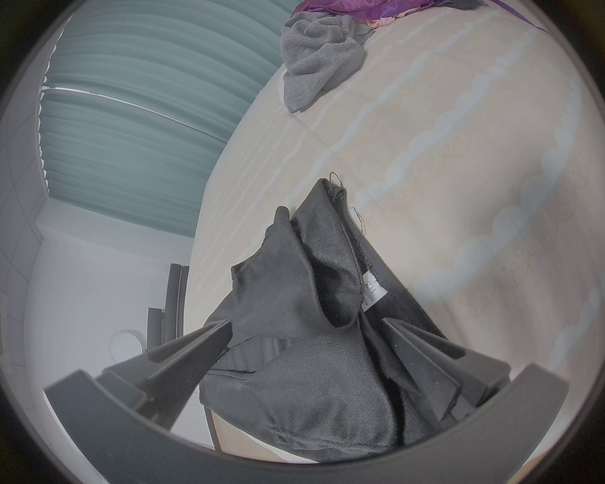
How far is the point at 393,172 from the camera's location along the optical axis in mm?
106

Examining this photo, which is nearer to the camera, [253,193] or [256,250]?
[256,250]

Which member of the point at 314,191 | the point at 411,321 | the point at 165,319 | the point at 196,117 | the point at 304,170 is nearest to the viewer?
the point at 411,321

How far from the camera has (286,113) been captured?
0.956 feet

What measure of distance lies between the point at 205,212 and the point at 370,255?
2.834 ft

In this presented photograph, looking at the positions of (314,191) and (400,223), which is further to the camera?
(314,191)

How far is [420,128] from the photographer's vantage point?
0.304 ft

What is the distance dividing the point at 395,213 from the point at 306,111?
241mm

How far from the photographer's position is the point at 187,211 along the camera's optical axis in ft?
6.081

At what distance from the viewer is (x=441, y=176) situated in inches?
3.15

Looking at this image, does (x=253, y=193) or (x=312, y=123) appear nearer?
(x=312, y=123)

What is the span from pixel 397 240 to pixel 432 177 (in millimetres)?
49

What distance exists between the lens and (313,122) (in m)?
0.204

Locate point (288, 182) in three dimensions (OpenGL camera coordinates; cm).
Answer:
(-1.7, 7.8, -21.0)

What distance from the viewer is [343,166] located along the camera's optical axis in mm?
144

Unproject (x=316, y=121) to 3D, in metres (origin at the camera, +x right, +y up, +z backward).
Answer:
(0.020, 0.169, -0.198)

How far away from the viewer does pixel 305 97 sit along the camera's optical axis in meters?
0.209

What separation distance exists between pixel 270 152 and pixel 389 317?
317 millimetres

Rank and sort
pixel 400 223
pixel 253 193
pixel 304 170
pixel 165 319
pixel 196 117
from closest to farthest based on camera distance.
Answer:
pixel 400 223 < pixel 304 170 < pixel 253 193 < pixel 196 117 < pixel 165 319

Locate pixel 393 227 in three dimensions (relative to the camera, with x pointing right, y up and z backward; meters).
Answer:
(0.061, 0.009, -0.100)

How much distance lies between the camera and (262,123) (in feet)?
1.360

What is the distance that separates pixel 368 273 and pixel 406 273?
2.5cm

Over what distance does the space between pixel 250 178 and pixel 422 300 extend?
36.2cm
